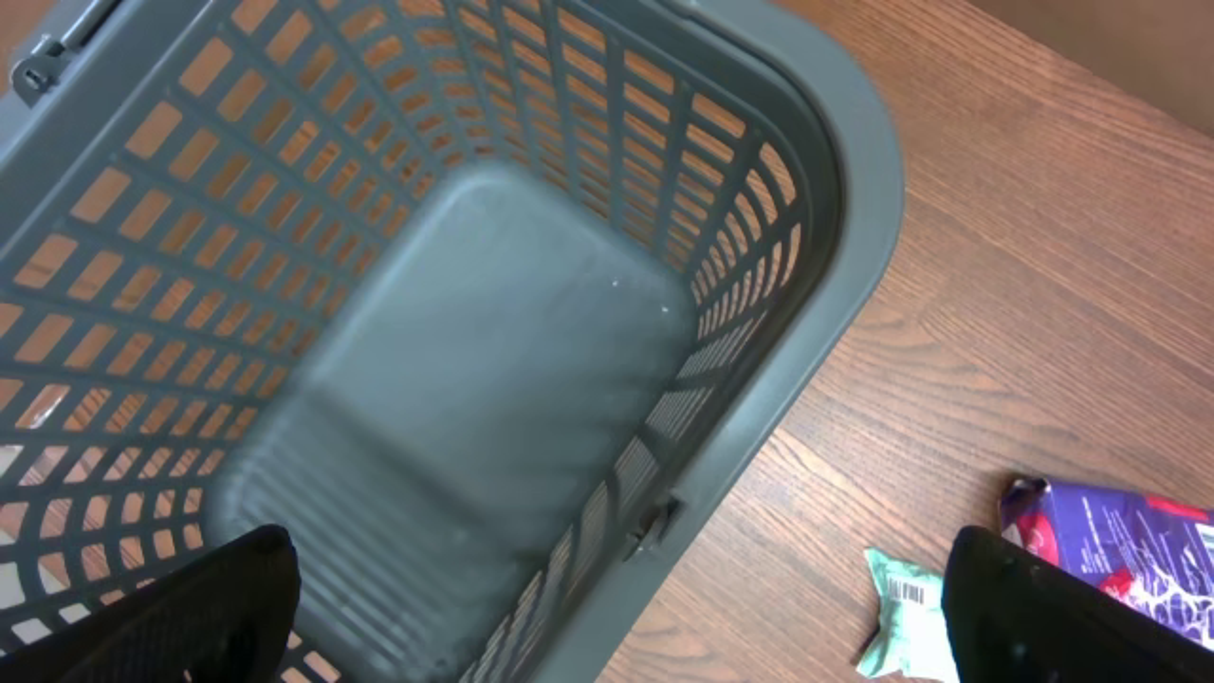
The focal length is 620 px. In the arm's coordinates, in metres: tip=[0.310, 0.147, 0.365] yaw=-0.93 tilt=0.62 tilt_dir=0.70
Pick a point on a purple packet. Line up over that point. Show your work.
Purple packet: at (1127, 539)
Spot straight below the gripper: (626, 468)
Error right in the picture ~ 0.309 m
Error up in the picture ~ -0.037 m
Picture right, in the arm's axes = (cos(yaw), sin(yaw)) = (cos(-0.93), sin(-0.93)) = (0.598, -0.802)
Picture up, in the arm's axes = (-sin(yaw), cos(yaw)) = (0.802, 0.598)
Move = error right * picture right + error up * picture up = 0.309 * (0.598, -0.802) + (-0.037) * (0.802, 0.598) = (0.155, -0.270) m
Target = tip + move = (0.310, 0.147) + (0.155, -0.270) = (0.465, -0.123) m
Distance to move = sqrt(0.155**2 + (-0.270)**2) = 0.311 m
Already lined up (within 0.02 m)? 0.311 >= 0.02, so no
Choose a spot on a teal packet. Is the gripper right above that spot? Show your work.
Teal packet: at (907, 647)
Spot straight below the gripper: (626, 468)
Error right in the picture ~ 0.194 m
Error up in the picture ~ -0.118 m
Picture right, in the arm's axes = (cos(yaw), sin(yaw)) = (cos(-0.93), sin(-0.93)) = (0.598, -0.802)
Picture up, in the arm's axes = (-sin(yaw), cos(yaw)) = (0.802, 0.598)
Move = error right * picture right + error up * picture up = 0.194 * (0.598, -0.802) + (-0.118) * (0.802, 0.598) = (0.021, -0.226) m
Target = tip + move = (0.310, 0.147) + (0.021, -0.226) = (0.331, -0.079) m
Distance to move = sqrt(0.021**2 + (-0.226)**2) = 0.227 m
Lined up (within 0.02 m)? 0.227 >= 0.02, so no
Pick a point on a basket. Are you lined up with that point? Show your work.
Basket: at (444, 255)
Spot straight below the gripper: (626, 468)
Error right in the picture ~ -0.144 m
Error up in the picture ~ 0.163 m
Picture right, in the arm's axes = (cos(yaw), sin(yaw)) = (cos(-0.93), sin(-0.93)) = (0.598, -0.802)
Picture up, in the arm's axes = (-sin(yaw), cos(yaw)) = (0.802, 0.598)
Move = error right * picture right + error up * picture up = -0.144 * (0.598, -0.802) + 0.163 * (0.802, 0.598) = (0.045, 0.213) m
Target = tip + move = (0.310, 0.147) + (0.045, 0.213) = (0.355, 0.360) m
Distance to move = sqrt(0.045**2 + 0.213**2) = 0.218 m
Lined up (within 0.02 m)? 0.218 >= 0.02, so no
